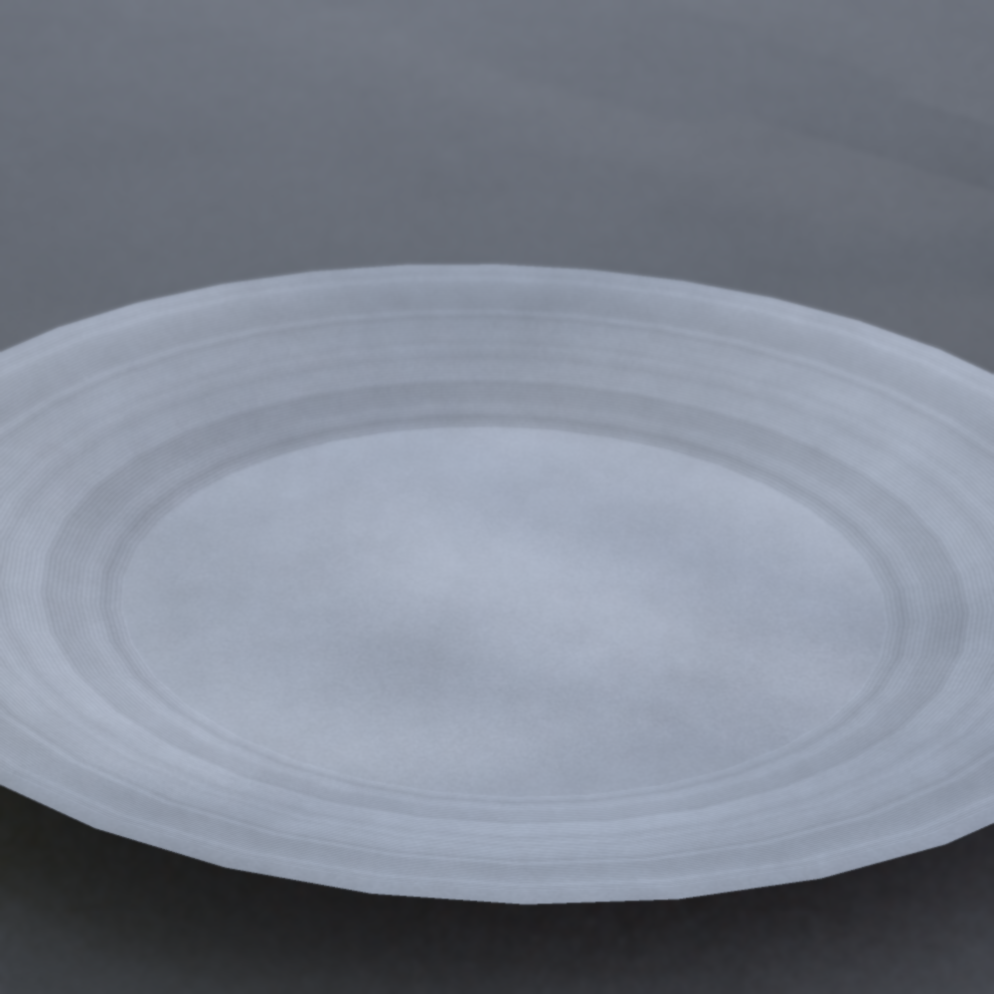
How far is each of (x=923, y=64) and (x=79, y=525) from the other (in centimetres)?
42.7

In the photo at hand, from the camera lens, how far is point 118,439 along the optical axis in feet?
1.61

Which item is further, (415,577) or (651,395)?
(651,395)

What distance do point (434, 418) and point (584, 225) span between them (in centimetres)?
14.4

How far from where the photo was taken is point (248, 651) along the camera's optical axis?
430 millimetres

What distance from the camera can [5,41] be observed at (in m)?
0.79

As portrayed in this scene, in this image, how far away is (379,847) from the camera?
0.36 metres

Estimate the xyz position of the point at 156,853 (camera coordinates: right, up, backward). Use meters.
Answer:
(-0.054, -0.056, -0.381)

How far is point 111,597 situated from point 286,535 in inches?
1.63

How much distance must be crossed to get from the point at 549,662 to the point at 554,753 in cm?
3.0

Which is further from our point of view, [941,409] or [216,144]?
[216,144]

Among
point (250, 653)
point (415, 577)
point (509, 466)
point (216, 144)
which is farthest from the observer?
point (216, 144)

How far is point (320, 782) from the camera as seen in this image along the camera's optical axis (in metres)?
0.39

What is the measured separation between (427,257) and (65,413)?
15.2 centimetres

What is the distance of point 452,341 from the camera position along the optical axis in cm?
53.8

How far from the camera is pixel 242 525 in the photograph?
0.47 meters

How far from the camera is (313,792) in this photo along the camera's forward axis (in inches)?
15.09

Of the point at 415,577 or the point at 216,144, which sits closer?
the point at 415,577

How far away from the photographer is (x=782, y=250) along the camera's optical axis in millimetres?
634

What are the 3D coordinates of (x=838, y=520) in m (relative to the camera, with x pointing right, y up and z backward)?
(0.069, -0.005, -0.483)

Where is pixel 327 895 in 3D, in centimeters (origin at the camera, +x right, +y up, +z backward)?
(-2.6, -6.2, -37.3)

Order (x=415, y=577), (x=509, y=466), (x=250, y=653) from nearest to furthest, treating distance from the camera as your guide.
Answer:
(x=250, y=653) < (x=415, y=577) < (x=509, y=466)

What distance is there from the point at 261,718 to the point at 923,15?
0.52 m
